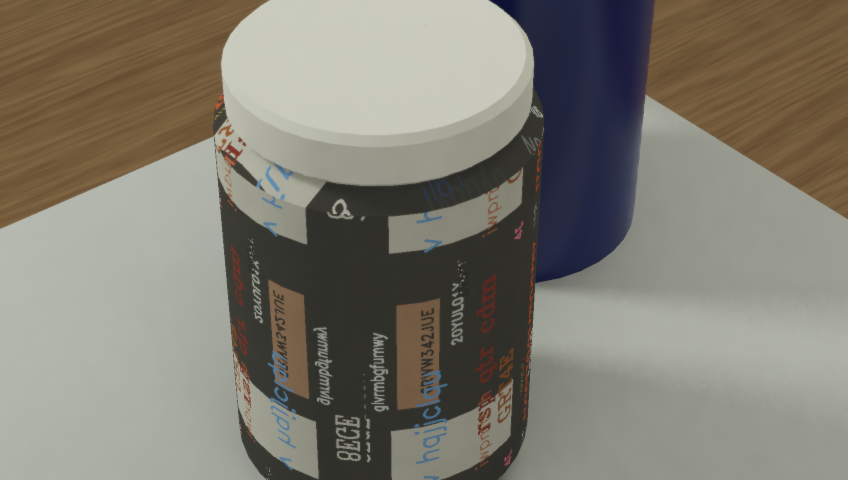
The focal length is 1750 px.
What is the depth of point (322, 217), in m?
0.418
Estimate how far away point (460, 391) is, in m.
0.460
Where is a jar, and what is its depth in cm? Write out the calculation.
Position in the image: (380, 236)
Endpoints: (223, 240), (537, 240)
Size in the image = 537 - 223 = 314 px
Actual size: about 8.2 cm
Distance from the camera = focal length * actual size / size in the image = 1750 * 8.2 / 314 = 45.7 cm
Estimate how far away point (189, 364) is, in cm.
54.0
